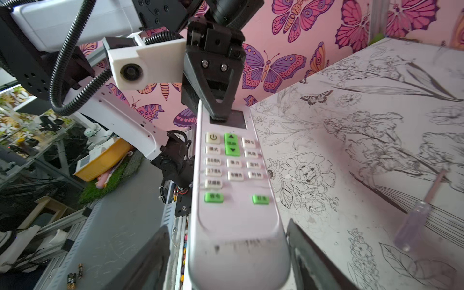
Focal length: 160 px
Q1. Should a gripper that must stay clear of the white remote control at <239, 255> avoid moving right from the screwdriver at <406, 236>, as seen by the camera?
A1. no

Q2. If a pointer moved straight across the picture from left to right, would it pass the screwdriver at <406, 236> before the white remote control at <239, 255>?
A2. no

Q3. With fake shallow focus locked on the nearest part of the scene, which of the screwdriver at <406, 236> or the white remote control at <239, 255> would look crisper?
A3. the white remote control

